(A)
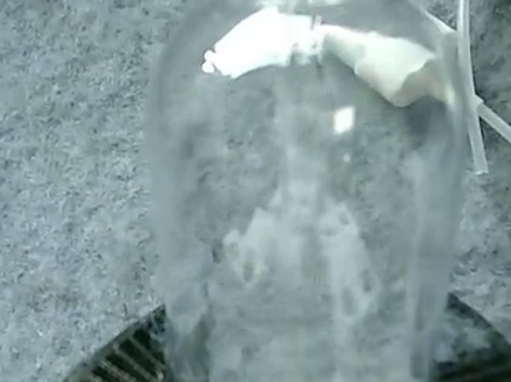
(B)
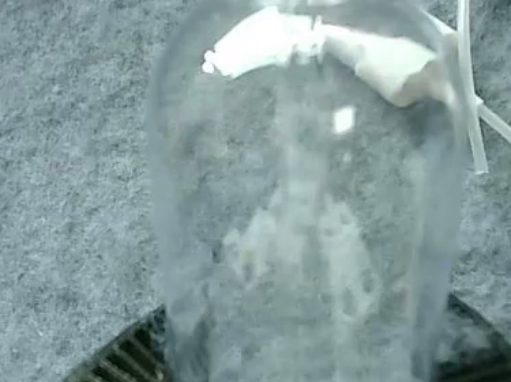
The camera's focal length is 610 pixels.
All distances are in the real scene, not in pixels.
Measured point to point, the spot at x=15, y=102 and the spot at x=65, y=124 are 2 cm apart.
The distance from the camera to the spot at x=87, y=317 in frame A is 19 cm.
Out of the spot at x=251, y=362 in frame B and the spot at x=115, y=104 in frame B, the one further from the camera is the spot at x=115, y=104 in frame B.
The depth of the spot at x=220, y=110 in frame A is 19 cm.
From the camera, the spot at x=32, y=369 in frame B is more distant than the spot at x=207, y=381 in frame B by 8 cm.
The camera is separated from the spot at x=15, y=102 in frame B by 22 cm.
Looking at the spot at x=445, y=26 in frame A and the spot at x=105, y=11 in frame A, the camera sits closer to the spot at x=445, y=26 in frame A.
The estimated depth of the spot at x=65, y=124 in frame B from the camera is 21 cm.
